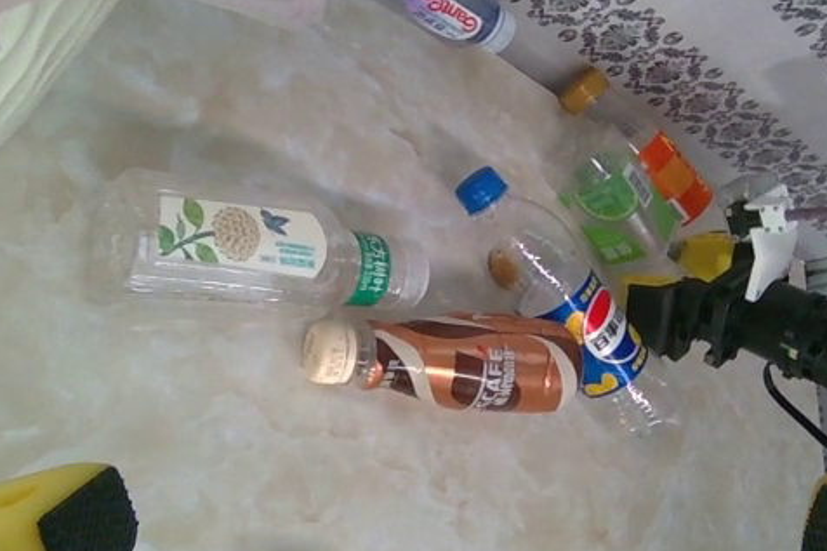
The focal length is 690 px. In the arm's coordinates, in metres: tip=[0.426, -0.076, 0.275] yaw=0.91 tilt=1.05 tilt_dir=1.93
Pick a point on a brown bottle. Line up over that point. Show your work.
Brown bottle: at (463, 360)
Where the gripper would land: (29, 512)
Gap right in the image ≈ 0.182 m
Gap up in the image ≈ 0.081 m
Image right, in the arm's axes = (cos(yaw), sin(yaw)) = (cos(0.91), sin(0.91)) = (0.614, 0.790)
Image up, in the arm's axes = (-sin(yaw), cos(yaw)) = (-0.790, 0.614)
Move = gap right × image right + gap up × image up = 0.182 × (0.614, 0.790) + 0.081 × (-0.790, 0.614) = (0.048, 0.194) m
Target = tip + move = (0.426, -0.076) + (0.048, 0.194) = (0.474, 0.118) m
Distance to move = √(0.048² + 0.194²) = 0.200 m
Lined up already (within 0.02 m)? 0.200 ≥ 0.02, so no
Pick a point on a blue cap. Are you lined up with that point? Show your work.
Blue cap: at (485, 186)
Where the gripper would land: (29, 512)
Gap right in the image ≈ 0.204 m
Gap up in the image ≈ 0.195 m
Image right, in the arm's axes = (cos(yaw), sin(yaw)) = (cos(0.91), sin(0.91)) = (0.614, 0.790)
Image up, in the arm's axes = (-sin(yaw), cos(yaw)) = (-0.790, 0.614)
Move = gap right × image right + gap up × image up = 0.204 × (0.614, 0.790) + 0.195 × (-0.790, 0.614) = (-0.029, 0.281) m
Target = tip + move = (0.426, -0.076) + (-0.029, 0.281) = (0.397, 0.205) m
Distance to move = √((-0.029)² + 0.281²) = 0.282 m
Lined up (within 0.02 m)? 0.282 ≥ 0.02, so no
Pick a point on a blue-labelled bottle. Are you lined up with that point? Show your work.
Blue-labelled bottle: at (535, 261)
Where the gripper would land: (29, 512)
Gap right in the image ≈ 0.258 m
Gap up in the image ≈ 0.161 m
Image right, in the arm's axes = (cos(yaw), sin(yaw)) = (cos(0.91), sin(0.91)) = (0.614, 0.790)
Image up, in the arm's axes = (-sin(yaw), cos(yaw)) = (-0.790, 0.614)
Move = gap right × image right + gap up × image up = 0.258 × (0.614, 0.790) + 0.161 × (-0.790, 0.614) = (0.031, 0.303) m
Target = tip + move = (0.426, -0.076) + (0.031, 0.303) = (0.457, 0.227) m
Distance to move = √(0.031² + 0.303²) = 0.305 m
Lined up (within 0.02 m)? 0.305 ≥ 0.02, so no
